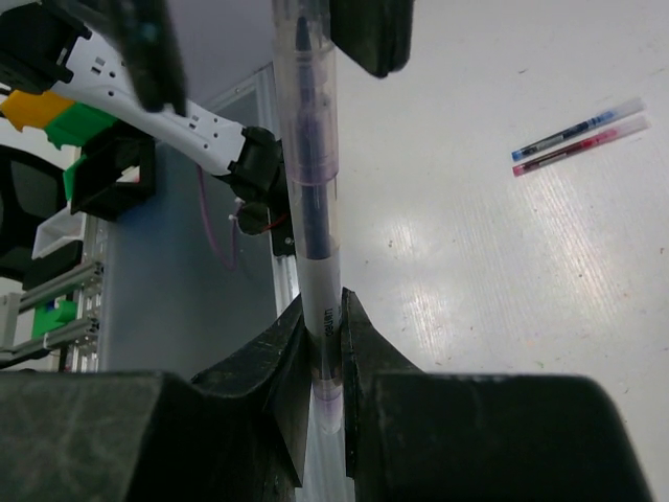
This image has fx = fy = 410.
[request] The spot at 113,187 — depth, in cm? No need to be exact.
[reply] 77
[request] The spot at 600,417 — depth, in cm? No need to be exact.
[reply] 3
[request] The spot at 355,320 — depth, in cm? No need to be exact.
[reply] 11
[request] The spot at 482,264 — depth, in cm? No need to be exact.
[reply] 48
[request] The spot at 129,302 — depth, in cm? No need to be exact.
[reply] 77
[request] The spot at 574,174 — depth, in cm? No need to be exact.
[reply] 46
